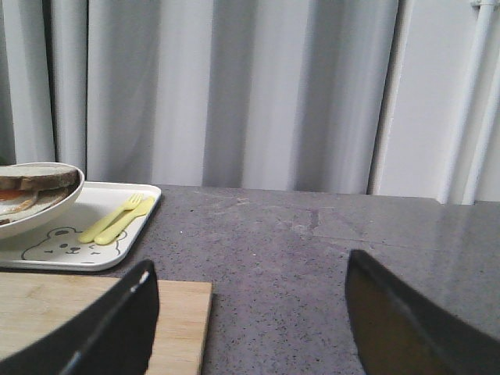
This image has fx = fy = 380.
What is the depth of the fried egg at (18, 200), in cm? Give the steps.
True size: about 2.7 cm
Edges: (18, 191), (18, 211)
Size in pixels = 211 - 191 = 20 px
Distance = focal length * true size / size in pixels = 380 * 2.7 / 20 = 51.3 cm
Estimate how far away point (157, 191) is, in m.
0.67
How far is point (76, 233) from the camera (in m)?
0.53
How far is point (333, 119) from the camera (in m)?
0.73
